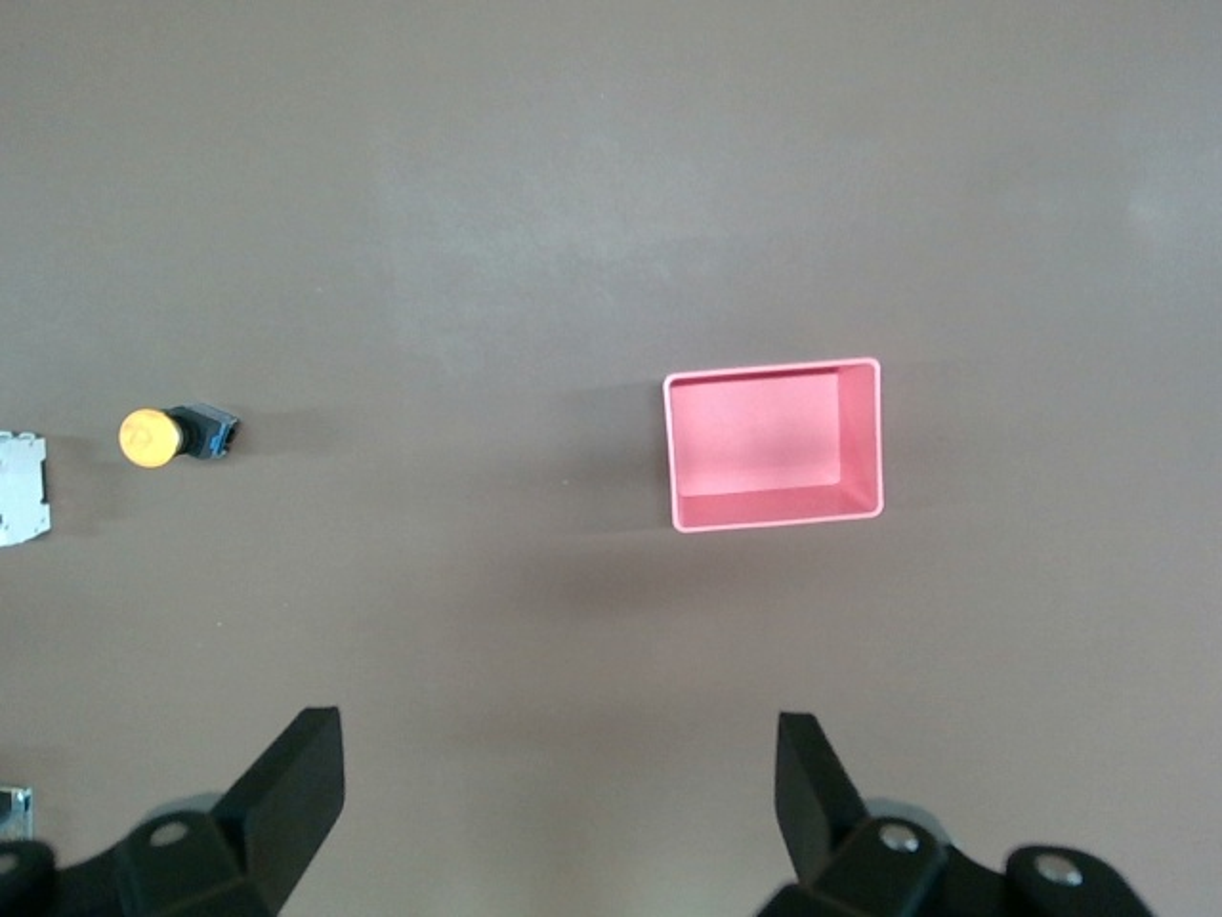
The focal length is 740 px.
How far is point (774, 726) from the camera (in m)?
0.609
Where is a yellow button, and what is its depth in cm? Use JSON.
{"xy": [149, 438], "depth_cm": 48.9}
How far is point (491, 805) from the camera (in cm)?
62.1
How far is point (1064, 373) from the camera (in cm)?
55.9
